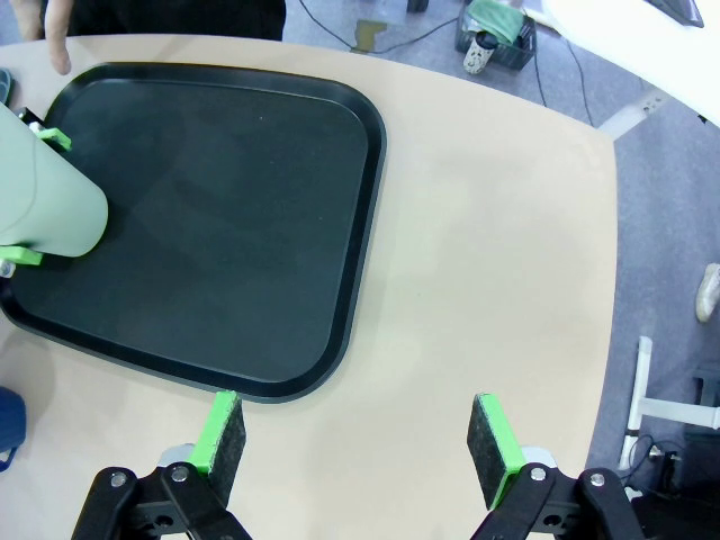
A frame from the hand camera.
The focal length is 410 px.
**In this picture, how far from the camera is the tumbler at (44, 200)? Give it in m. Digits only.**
0.198

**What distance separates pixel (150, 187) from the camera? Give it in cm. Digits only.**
30.8

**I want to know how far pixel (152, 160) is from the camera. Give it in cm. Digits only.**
31.1

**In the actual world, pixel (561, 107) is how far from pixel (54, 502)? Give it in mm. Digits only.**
1772

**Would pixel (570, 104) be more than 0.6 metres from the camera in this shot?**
Yes.

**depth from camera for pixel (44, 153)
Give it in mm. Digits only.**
190

